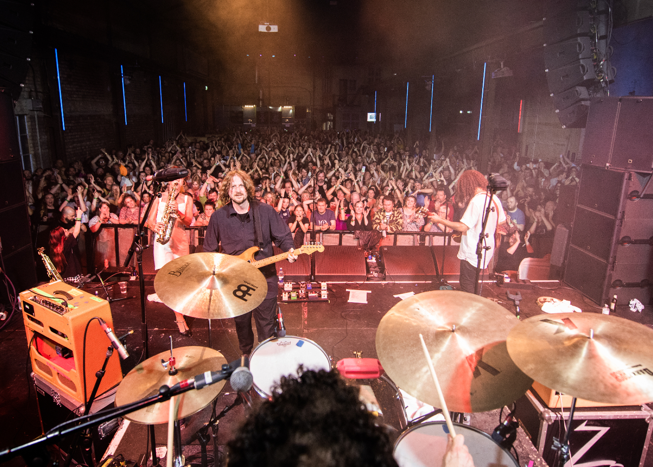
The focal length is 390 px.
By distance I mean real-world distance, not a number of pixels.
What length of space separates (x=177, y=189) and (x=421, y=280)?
365 cm

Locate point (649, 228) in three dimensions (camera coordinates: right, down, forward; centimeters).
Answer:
(427, -6, 513)

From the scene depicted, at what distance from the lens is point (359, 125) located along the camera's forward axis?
31.8m

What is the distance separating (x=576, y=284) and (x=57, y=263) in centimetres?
756

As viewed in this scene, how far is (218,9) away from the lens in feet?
48.2

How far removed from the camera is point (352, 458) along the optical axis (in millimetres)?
815

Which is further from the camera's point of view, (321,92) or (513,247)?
(321,92)

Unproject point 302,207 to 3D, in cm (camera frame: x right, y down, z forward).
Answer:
(-41, -45, 666)

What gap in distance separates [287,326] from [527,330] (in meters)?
3.11

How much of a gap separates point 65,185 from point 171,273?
6.63 metres

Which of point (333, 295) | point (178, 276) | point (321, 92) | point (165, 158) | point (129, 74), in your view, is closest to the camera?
point (178, 276)

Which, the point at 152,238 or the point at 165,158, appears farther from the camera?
the point at 165,158

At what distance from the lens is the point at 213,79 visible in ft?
97.0

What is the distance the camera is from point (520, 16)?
12.1 meters

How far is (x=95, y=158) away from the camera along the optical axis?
11500 millimetres

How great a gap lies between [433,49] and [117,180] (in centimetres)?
1612

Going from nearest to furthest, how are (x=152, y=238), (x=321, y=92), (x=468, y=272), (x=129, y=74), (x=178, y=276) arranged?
(x=178, y=276) < (x=468, y=272) < (x=152, y=238) < (x=129, y=74) < (x=321, y=92)

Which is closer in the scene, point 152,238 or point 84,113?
point 152,238

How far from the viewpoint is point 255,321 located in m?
3.67

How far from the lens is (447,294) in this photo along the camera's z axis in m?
2.09

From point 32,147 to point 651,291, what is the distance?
13069 millimetres

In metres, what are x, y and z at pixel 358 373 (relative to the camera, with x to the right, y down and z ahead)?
(0.20, 0.90, 2.49)

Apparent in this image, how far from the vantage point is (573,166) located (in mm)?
10391
